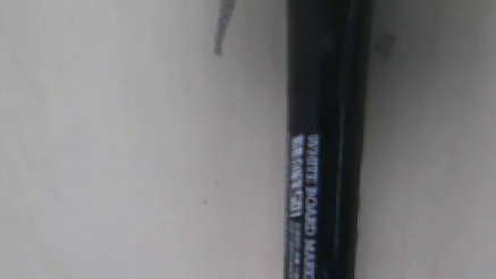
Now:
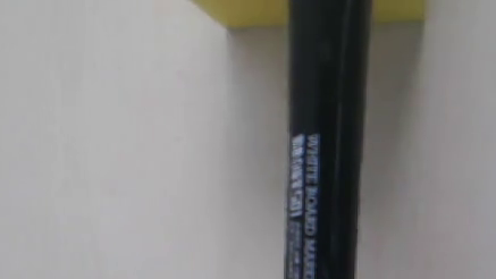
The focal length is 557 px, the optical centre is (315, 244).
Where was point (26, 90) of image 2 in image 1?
out of view
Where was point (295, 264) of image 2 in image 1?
moved
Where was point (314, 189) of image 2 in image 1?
moved
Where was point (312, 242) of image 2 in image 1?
moved
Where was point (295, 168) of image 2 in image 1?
moved
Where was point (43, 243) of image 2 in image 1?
out of view
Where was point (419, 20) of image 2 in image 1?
out of view
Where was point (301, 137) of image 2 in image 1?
moved
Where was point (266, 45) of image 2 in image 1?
out of view
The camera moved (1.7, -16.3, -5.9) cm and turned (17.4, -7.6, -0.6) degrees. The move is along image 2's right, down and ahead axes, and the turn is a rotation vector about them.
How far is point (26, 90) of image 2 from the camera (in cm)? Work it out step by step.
In image 1: out of view, so can't triangulate
Estimated depth ~ 18.5 cm
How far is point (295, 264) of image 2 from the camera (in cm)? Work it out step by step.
In image 1: it moved, so can't triangulate
Estimated depth ~ 10.0 cm
